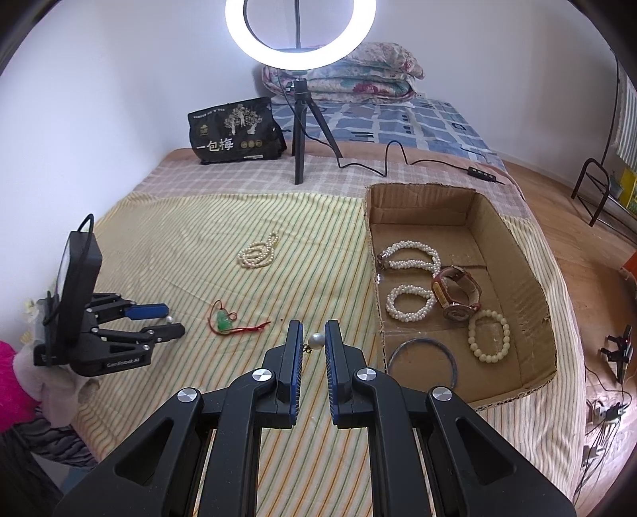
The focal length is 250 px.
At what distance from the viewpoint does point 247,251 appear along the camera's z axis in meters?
0.32

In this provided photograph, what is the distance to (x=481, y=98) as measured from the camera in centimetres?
99.9

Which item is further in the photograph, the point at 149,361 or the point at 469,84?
the point at 469,84

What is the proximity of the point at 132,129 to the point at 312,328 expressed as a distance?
0.70 meters

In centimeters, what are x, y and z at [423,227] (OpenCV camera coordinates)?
(15.1, -5.1, 31.1)

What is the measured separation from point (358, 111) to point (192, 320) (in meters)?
0.94

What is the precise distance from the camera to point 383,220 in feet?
1.05

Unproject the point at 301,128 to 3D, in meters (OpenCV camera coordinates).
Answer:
(-0.023, -0.248, 0.397)

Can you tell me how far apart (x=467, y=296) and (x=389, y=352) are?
0.12 metres

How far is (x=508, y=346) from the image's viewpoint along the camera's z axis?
0.585 ft

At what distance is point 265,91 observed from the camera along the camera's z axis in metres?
1.04

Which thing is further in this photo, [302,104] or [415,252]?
[302,104]

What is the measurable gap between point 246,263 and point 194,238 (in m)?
0.12

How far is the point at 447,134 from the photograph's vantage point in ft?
2.17

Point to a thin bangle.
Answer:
(423,354)

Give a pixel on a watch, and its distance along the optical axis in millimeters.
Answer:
[458, 293], 239 millimeters

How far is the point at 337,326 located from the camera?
112mm

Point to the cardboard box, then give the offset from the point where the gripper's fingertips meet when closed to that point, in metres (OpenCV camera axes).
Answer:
(514,254), offset (0.222, -0.047, 0.076)

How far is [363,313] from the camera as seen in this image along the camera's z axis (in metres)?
0.24

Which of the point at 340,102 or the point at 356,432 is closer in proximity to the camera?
the point at 356,432
